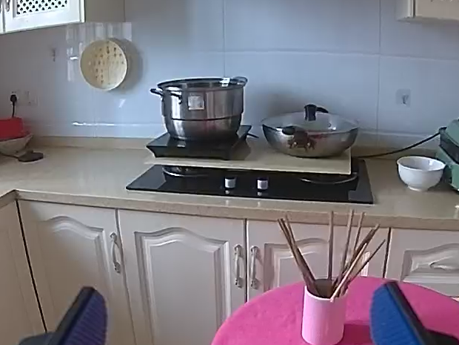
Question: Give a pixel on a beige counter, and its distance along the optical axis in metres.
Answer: column 84, row 165, 1.65 meters

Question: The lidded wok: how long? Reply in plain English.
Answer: The physical length of the lidded wok comes to roughly 0.30 meters.

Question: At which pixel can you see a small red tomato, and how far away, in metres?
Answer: This image doesn't seem to have a small red tomato in it.

